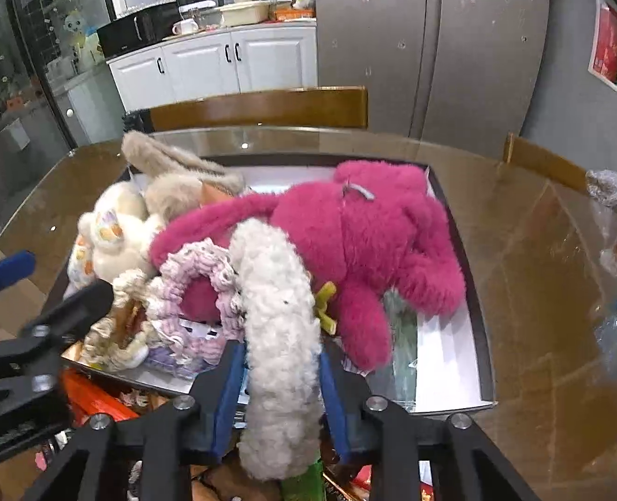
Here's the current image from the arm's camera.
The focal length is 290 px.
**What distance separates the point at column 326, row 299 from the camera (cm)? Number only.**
14.4

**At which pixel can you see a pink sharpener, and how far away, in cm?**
Can't see any pink sharpener.

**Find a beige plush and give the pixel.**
column 173, row 175

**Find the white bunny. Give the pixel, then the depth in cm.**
column 113, row 226, 15.9cm

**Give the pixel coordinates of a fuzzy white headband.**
column 280, row 323

